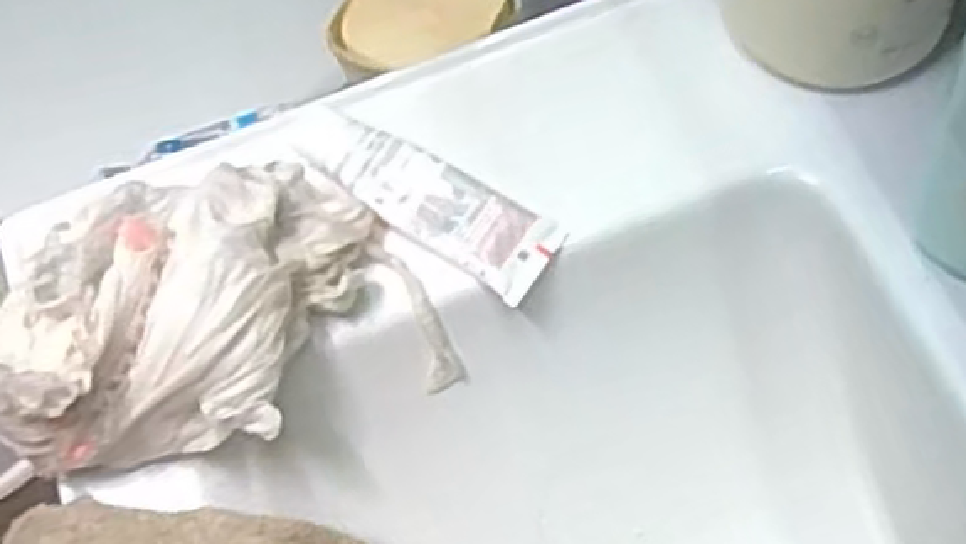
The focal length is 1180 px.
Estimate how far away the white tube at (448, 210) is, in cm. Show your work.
Opposite edges: (311, 123), (543, 275)
Real size: about 13.1 cm
Size in the image = sqrt((543 - 311)^2 + (275 - 123)^2) = 277 px
Depth = focal length * real size / size in the image = 1180 * 13.1 / 277 = 55.8 cm
